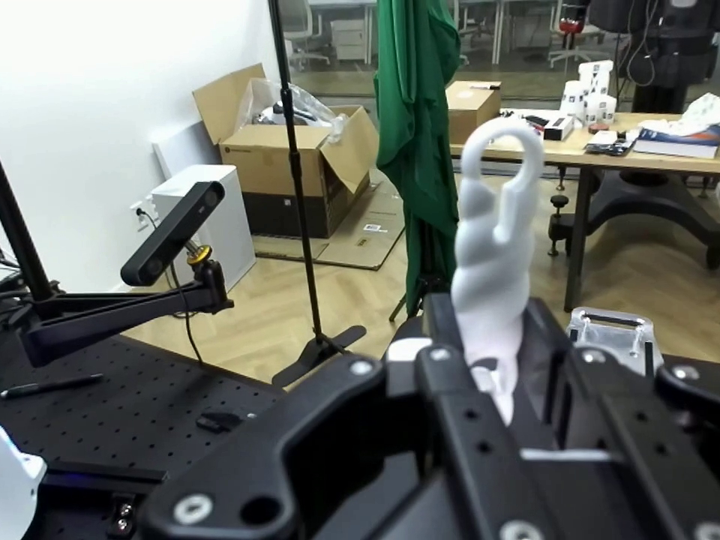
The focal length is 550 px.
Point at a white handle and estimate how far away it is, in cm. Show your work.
Position in the image: (492, 271)
Edges: (456, 265), (529, 272)
Span in the image = √((529 − 456)² + (272 − 265)²) = 73 px
True span ≈ 2.1 cm
Distance from the camera = focal length × true span / span in the image = 550 × 2.1 / 73 = 15.8 cm
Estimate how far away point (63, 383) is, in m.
0.744
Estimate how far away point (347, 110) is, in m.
3.181
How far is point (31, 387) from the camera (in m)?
0.741
